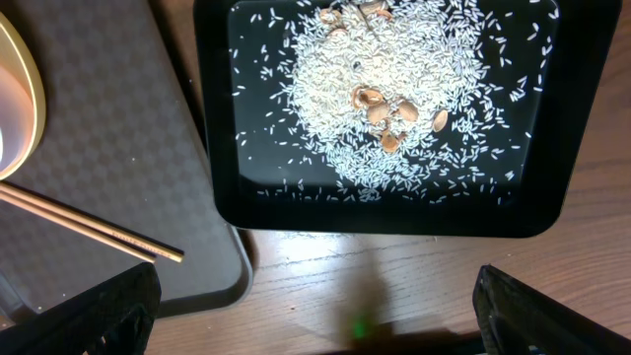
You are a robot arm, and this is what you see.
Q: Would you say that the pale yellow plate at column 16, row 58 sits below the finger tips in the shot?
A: No.
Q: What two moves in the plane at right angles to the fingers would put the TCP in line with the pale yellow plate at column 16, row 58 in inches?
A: It needs 9.8 inches left and 2.0 inches up.
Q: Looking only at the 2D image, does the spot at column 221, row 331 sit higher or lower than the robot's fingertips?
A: The spot at column 221, row 331 is lower in the 2D image.
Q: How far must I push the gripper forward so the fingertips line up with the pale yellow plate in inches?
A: Looks like 8.2 inches.
